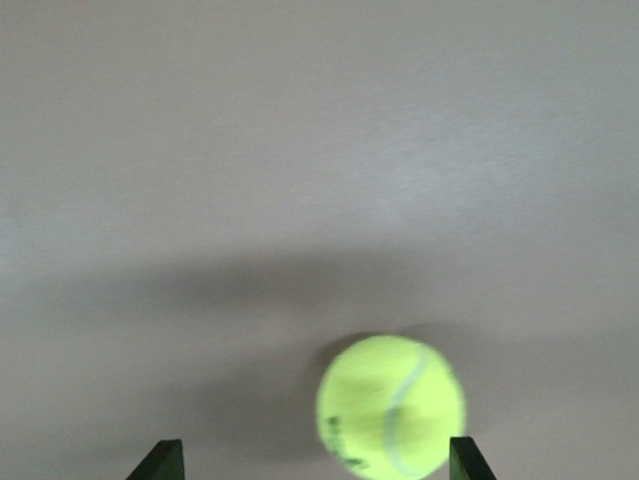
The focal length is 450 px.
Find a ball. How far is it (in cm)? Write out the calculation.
Pixel: (392, 409)
Edges: (338, 356), (443, 461)
Apparent size = sqrt((443 - 338)^2 + (461 - 356)^2) = 148 px
Actual size ≈ 6.5 cm
Distance = focal length * actual size / apparent size = 450 * 6.5 / 148 = 19.8 cm
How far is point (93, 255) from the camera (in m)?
0.238
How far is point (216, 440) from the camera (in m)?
0.250
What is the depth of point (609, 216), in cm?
23.4
